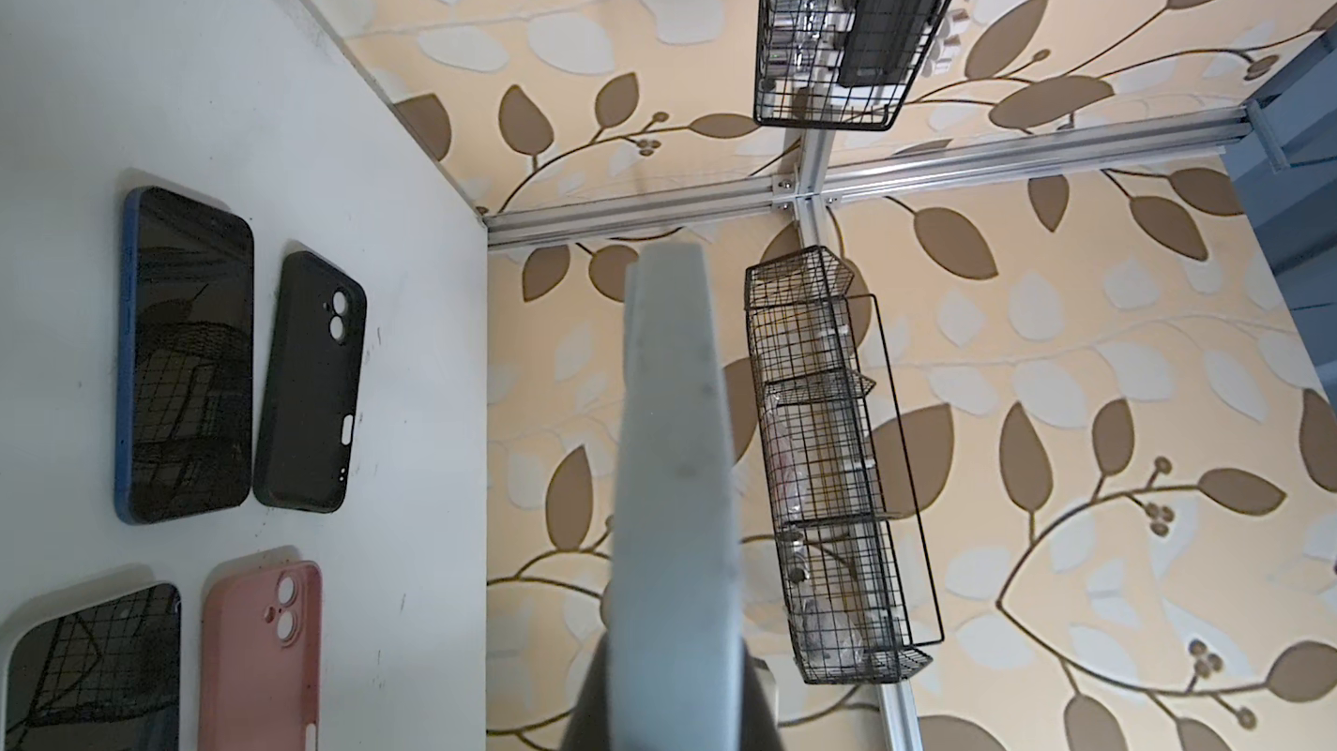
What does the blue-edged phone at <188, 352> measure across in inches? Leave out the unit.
2.6
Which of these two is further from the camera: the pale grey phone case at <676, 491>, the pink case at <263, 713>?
pink case
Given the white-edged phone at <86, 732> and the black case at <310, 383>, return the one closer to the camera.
white-edged phone
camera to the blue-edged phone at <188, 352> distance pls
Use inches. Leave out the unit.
12.3
